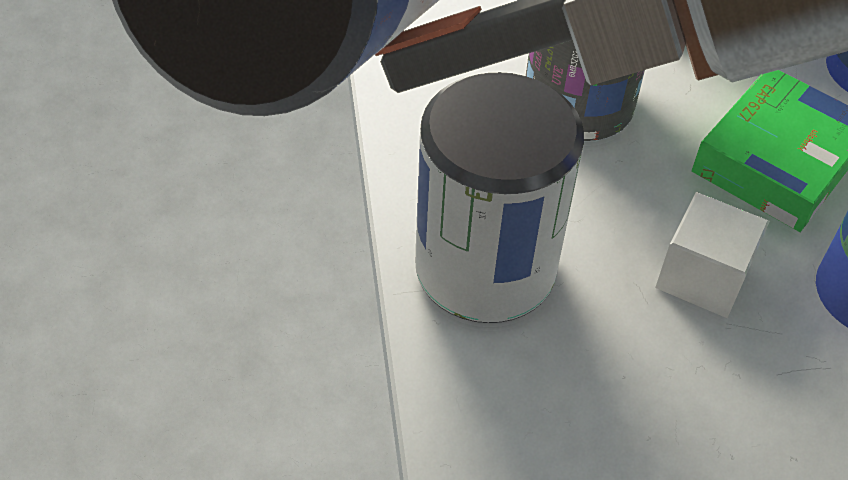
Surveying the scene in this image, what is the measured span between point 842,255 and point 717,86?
161 mm

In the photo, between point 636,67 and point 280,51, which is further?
point 636,67

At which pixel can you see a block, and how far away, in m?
(711, 254), 0.550 m

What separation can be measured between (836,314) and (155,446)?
898 millimetres

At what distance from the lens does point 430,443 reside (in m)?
0.527

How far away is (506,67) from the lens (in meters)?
0.683

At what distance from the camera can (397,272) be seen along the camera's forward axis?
58.7 centimetres

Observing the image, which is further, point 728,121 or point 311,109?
point 311,109

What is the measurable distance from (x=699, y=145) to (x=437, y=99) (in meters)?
0.206

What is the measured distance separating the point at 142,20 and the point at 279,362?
1.121 meters

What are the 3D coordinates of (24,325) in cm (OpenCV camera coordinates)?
(-49.0, 10.5, 137.5)

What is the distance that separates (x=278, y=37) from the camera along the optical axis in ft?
0.808

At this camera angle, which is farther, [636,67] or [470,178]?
[470,178]

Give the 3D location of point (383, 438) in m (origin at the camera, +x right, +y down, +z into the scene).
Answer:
(-0.047, 0.229, 1.295)

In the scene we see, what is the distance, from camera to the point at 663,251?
600 millimetres

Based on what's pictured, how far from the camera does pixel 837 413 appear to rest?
1.780 feet

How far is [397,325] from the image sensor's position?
0.566 m

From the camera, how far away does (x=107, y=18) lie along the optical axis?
1716 mm

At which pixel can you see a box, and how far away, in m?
[778, 148], 0.613 m
